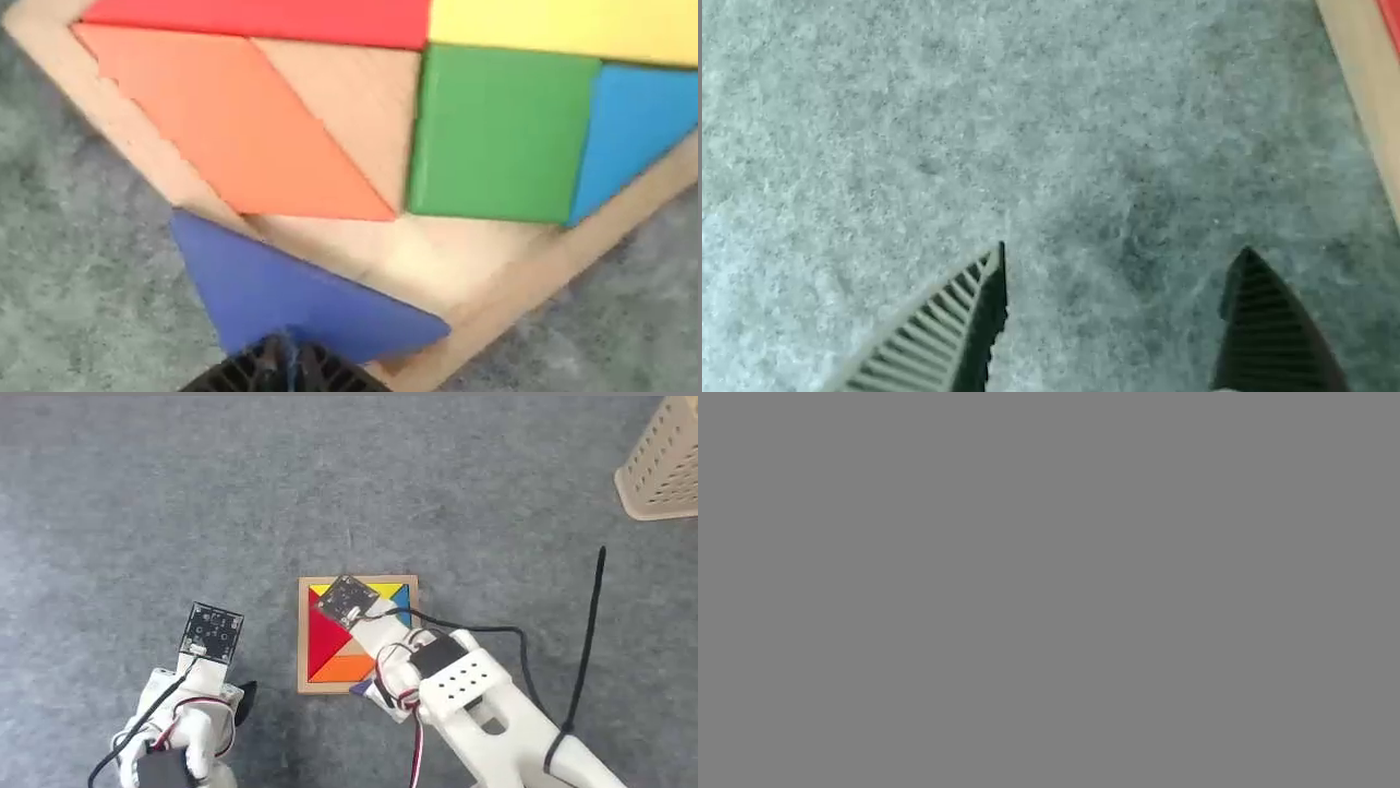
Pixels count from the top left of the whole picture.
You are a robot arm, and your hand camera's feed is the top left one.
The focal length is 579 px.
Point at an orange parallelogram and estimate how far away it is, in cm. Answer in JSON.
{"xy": [247, 133], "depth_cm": 11.9}
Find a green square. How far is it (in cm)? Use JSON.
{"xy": [496, 133], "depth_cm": 12.0}
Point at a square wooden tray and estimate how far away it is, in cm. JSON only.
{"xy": [515, 305], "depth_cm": 13.5}
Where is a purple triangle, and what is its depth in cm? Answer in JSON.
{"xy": [284, 295], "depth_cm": 12.1}
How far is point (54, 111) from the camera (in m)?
0.126
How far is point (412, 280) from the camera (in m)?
0.137
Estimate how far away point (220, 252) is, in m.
0.120
